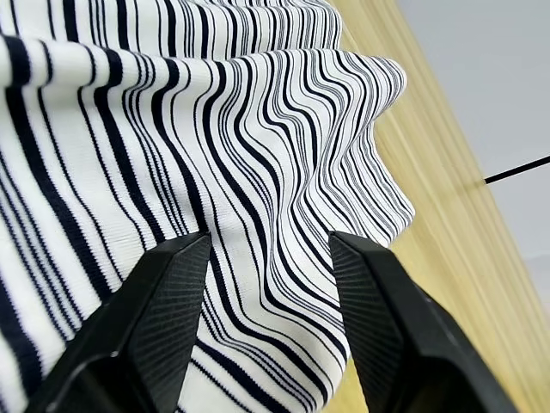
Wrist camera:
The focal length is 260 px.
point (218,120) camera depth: 4.7 inches.
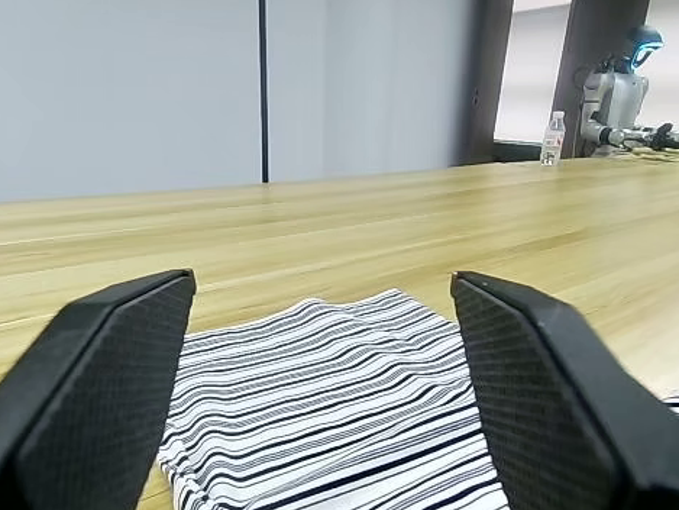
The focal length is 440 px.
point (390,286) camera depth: 19.1 inches.
